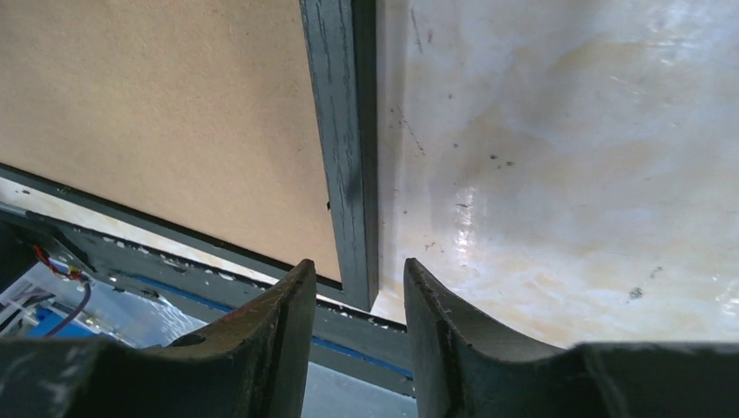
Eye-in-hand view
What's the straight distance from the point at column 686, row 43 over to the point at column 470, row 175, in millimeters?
64 millimeters

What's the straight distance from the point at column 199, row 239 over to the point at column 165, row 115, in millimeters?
93 millimeters

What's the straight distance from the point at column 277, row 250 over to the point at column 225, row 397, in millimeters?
163 millimeters

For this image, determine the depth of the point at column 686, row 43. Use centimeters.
8.1 centimeters

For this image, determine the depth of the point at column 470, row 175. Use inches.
5.1 inches

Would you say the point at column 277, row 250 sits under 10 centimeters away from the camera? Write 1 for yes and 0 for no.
0

